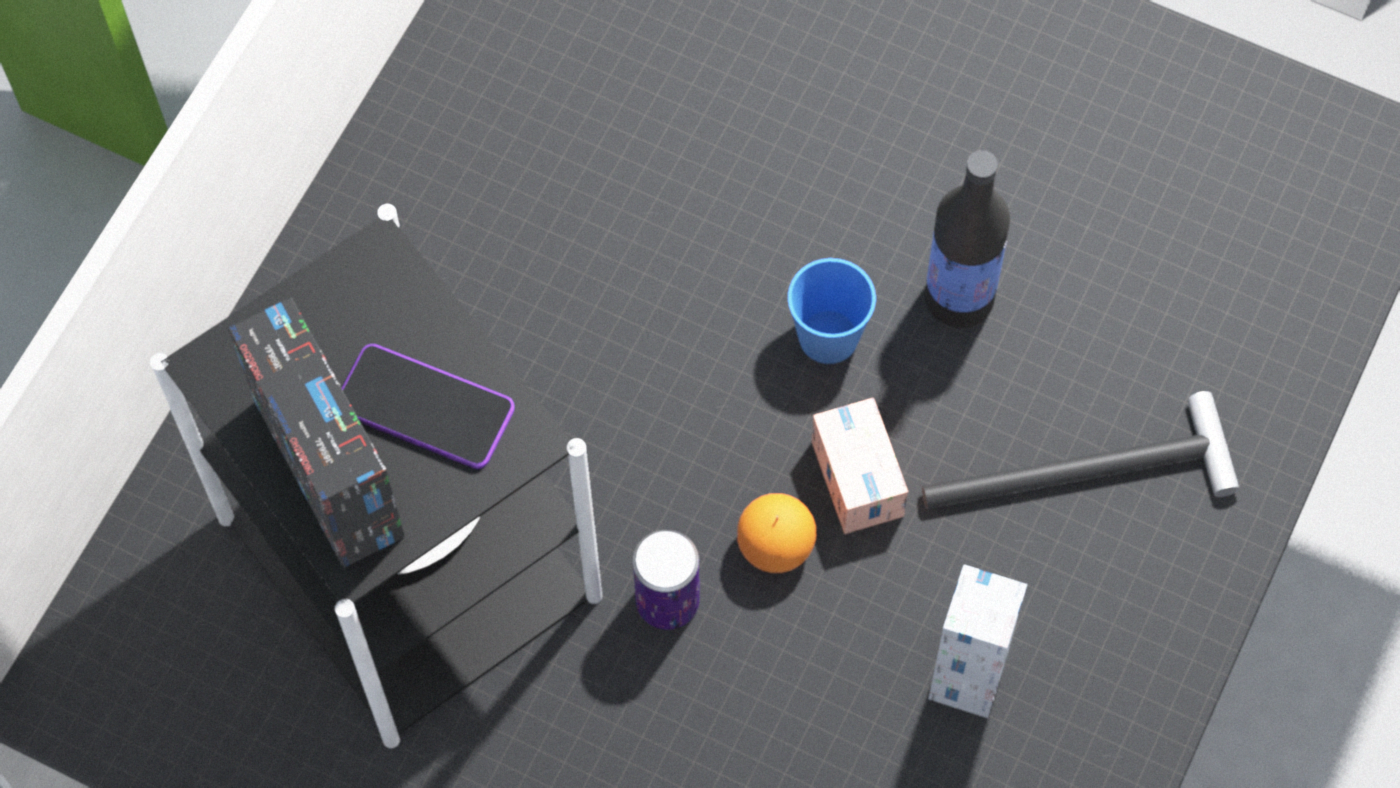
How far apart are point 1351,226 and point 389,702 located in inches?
45.87

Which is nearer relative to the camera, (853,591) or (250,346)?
(250,346)

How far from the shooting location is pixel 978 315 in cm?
310.6

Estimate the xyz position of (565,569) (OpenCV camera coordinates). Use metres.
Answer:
(-0.140, 0.182, 3.010)

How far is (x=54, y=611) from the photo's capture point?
300.1 centimetres

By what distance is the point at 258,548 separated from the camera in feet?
9.91

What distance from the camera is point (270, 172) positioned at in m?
3.08

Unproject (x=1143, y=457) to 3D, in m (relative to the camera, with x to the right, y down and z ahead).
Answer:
(0.465, 0.067, 3.036)

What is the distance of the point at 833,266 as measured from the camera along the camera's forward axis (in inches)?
120.42

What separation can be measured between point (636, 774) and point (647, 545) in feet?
0.77

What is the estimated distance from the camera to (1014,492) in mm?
3034

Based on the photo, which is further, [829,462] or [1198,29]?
[1198,29]

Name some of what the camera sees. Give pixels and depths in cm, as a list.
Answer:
- cup (830,308): 312.6 cm
- phone (427,406): 264.9 cm

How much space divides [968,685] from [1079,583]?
203 millimetres

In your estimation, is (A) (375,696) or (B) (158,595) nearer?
(A) (375,696)

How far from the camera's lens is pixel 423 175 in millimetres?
3206

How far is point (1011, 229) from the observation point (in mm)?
3173

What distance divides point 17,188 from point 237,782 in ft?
5.01
